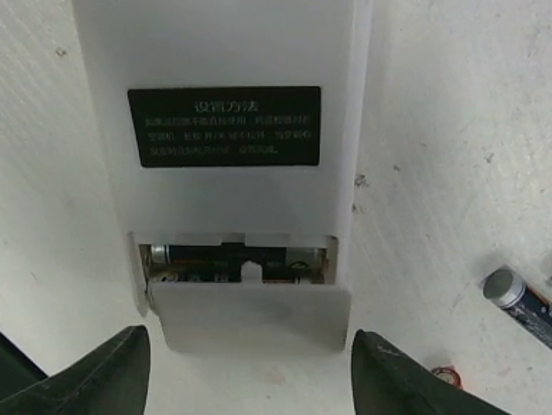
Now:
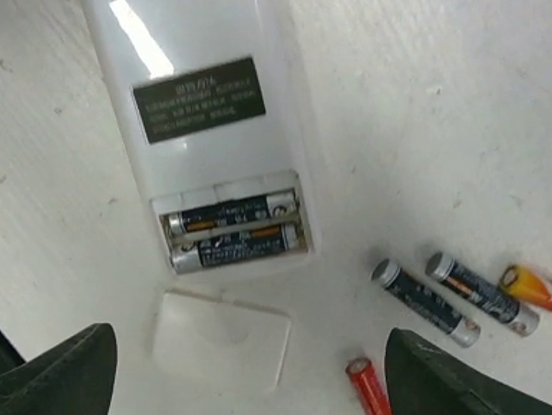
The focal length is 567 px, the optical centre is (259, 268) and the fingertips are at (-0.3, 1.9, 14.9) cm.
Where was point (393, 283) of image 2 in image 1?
[516, 304]
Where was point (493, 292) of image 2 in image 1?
out of view
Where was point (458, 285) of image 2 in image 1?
out of view
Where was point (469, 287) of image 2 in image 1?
out of view
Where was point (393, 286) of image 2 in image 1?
[515, 307]
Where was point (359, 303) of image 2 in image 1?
[456, 312]
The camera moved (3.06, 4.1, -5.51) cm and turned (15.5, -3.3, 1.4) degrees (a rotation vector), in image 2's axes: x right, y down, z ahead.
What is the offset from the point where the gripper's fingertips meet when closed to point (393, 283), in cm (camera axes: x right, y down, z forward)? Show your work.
Same point in image 1: (516, 304)
Lens distortion: small
Corrected for the turn = (516, 304) rotated by (-15.5, 3.3, -1.4) degrees = (575, 461)
Disparity in x = 575 - 393 = 182 px
Pixels from centre = 575 - 259 = 316 px
Depth = (focal length · move right - pixels from centre · move ahead) / disparity = (567 · 3.06 - 316 · (-5.51)) / 182 = (1735.02 - (-1741.16)) / 182 = 3476.18 / 182 = 19.1 cm
Right of the camera = (x - centre x) · depth / focal length = (393 - 259) · 19.1 / 567 = 4.5 cm
Down from the camera = (y - centre y) · depth / focal length = (283 - 268) · 19.1 / 567 = 0.5 cm
From the fingertips = (right, down, depth) - fingertips = (4.5, 0.5, 19.1) - (-0.3, 1.9, 14.9) = (4.8, -1.4, 4.2) cm
Between the fingers? no
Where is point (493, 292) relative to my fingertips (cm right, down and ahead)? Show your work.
Same point in image 1: out of view, so can't triangulate
Depth by eye ≈ 18.9 cm
Right of the camera = (x - centre x) · depth / focal length = (493 - 259) · 18.9 / 567 = 7.8 cm
Down from the camera = (y - centre y) · depth / focal length = (292 - 268) · 18.9 / 567 = 0.8 cm
From the fingertips = (right, down, depth) - fingertips = (7.8, 0.8, 18.9) - (-0.3, 1.9, 14.9) = (8.1, -1.1, 4.0) cm
Between the fingers? no
